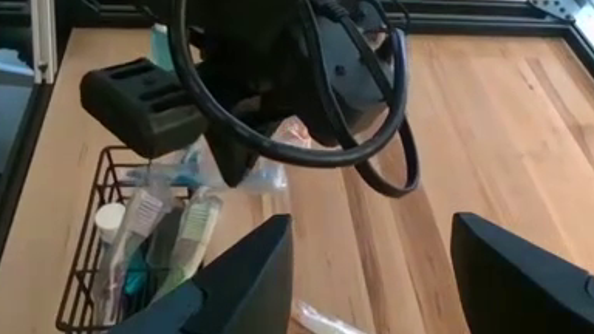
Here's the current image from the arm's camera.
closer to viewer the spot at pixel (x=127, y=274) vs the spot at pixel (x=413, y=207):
the spot at pixel (x=127, y=274)
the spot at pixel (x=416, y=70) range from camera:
66.8 cm
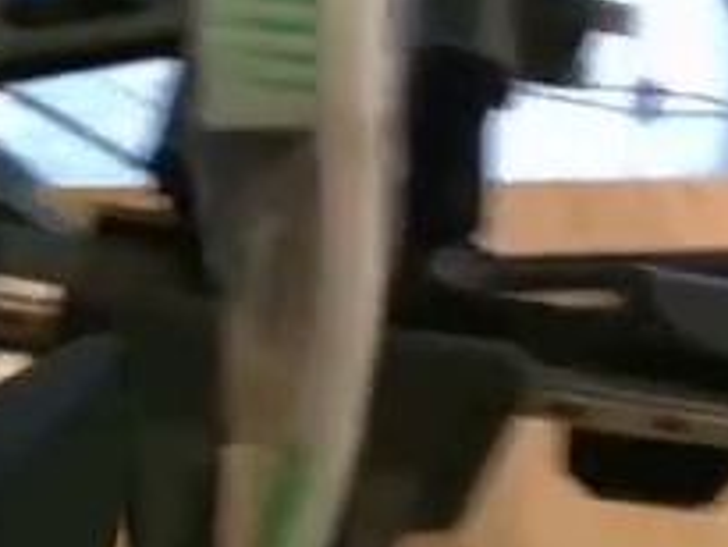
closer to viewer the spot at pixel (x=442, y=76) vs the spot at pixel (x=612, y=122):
the spot at pixel (x=442, y=76)
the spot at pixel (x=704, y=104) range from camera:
257.3 cm
